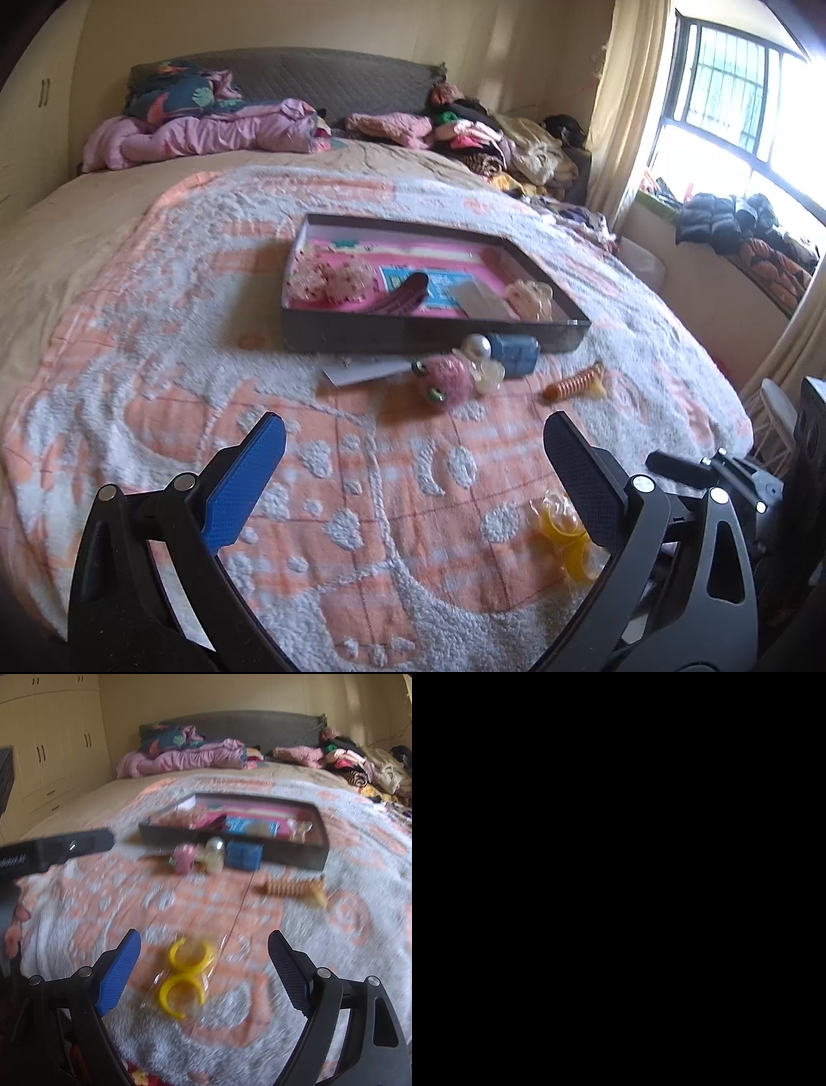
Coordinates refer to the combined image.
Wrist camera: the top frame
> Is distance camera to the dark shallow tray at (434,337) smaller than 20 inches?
Yes.
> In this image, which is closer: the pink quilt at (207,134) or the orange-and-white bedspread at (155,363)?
Closer: the orange-and-white bedspread
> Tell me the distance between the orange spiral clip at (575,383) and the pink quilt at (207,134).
55.5 inches
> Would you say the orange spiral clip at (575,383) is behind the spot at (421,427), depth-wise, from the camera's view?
Yes.
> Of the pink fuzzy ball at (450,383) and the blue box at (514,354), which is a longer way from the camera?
The blue box, I'd say.
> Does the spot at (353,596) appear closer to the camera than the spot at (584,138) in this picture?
Yes.
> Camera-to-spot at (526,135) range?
It's 61.7 inches away.
